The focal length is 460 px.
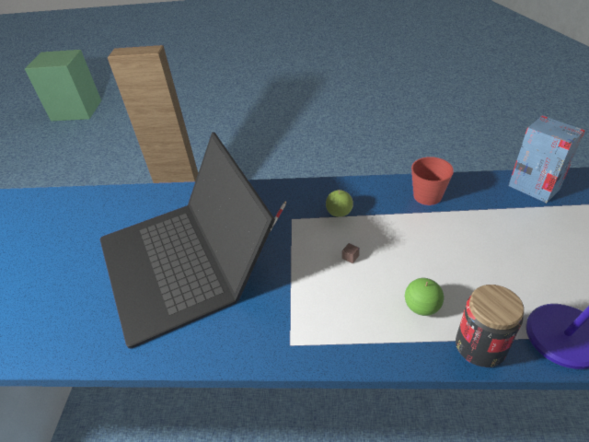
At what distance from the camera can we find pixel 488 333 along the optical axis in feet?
2.288

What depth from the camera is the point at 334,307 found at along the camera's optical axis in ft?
2.857

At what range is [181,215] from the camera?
3.512 ft

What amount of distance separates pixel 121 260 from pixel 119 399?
3.160 ft

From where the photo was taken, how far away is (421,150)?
2.662 m

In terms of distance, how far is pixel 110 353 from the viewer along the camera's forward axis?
83.2cm

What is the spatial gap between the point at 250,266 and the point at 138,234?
33.9cm

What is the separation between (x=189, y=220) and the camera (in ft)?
3.461

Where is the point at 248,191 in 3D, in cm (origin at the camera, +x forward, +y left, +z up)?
(86.2, 8.8, 5.5)

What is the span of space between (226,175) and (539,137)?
652 mm

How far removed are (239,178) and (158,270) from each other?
264 mm

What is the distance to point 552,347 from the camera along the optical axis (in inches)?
30.04

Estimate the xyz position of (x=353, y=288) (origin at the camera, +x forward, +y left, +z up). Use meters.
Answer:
(0.899, -0.115, -0.132)

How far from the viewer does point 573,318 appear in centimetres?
80.0

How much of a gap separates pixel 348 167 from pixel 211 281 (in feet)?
5.893

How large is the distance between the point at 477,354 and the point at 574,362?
0.155 metres

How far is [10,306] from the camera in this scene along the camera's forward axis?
927 mm

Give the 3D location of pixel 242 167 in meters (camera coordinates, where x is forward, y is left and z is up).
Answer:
(2.673, 0.306, 0.315)
